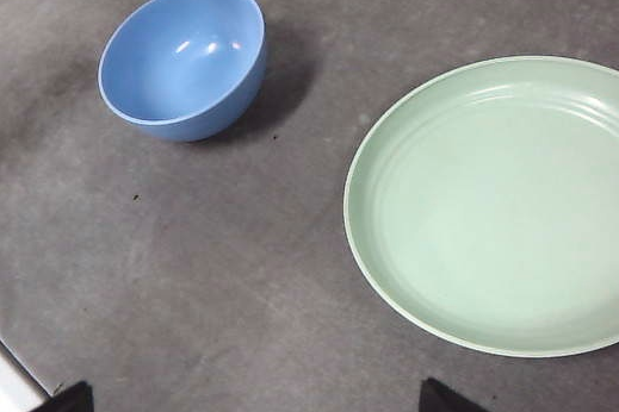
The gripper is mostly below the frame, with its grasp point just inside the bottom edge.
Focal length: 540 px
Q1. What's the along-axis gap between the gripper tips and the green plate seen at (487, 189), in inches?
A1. Ignoring sideways offset, the green plate seen at (487, 189) is ahead of the fingertips along the approach axis by 9.3 in.

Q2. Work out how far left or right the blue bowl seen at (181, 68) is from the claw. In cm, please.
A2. Taken left-right from the claw, the blue bowl seen at (181, 68) is located 6.5 cm left.

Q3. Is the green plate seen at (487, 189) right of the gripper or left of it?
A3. From the hand's current position, the green plate seen at (487, 189) is to the right.

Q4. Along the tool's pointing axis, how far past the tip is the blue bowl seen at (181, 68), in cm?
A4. Ignoring sideways offset, the blue bowl seen at (181, 68) is ahead of the fingertips along the approach axis by 39.5 cm.

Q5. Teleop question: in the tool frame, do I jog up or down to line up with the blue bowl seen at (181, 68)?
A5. In the end effector's frame, the vertical direction toward the blue bowl seen at (181, 68) is up.

